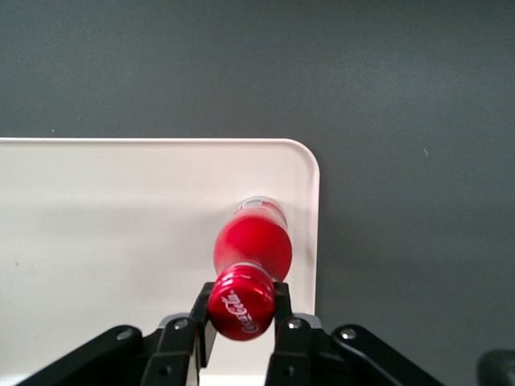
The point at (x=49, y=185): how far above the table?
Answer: It's 0.0 centimetres up.
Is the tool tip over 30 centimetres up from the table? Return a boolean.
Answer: False
